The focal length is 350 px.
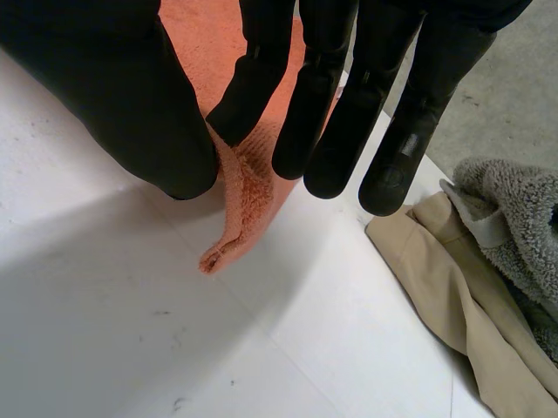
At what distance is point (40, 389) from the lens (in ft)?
0.334

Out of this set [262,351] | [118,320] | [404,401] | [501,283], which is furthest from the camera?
[501,283]

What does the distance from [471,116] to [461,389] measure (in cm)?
47.2

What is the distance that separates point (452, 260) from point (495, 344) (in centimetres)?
5.9

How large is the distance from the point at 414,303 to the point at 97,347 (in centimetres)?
21.4

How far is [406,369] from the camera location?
0.208m

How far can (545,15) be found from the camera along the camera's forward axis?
47.8 centimetres

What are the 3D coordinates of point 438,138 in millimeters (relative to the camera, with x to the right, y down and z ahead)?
(282, -119, 595)

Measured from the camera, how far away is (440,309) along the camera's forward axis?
24.4 centimetres

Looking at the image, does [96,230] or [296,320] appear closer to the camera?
[96,230]

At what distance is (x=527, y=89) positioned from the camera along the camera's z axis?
51.5 cm

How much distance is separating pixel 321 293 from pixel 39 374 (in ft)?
0.462

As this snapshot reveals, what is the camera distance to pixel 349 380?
0.176m

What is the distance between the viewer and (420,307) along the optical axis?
0.817ft

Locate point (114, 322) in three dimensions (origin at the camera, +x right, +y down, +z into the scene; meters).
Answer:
(-0.059, 0.043, 0.126)

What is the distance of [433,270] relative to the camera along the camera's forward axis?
0.825 feet

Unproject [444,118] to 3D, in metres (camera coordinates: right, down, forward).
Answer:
(0.286, -0.149, 0.580)

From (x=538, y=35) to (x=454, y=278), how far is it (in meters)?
0.460

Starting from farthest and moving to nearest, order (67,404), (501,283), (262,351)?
1. (501,283)
2. (262,351)
3. (67,404)

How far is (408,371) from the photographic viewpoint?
20.8 centimetres

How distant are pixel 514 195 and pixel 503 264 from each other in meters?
0.046

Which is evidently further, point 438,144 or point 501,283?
point 438,144

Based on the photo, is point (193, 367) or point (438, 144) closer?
point (193, 367)
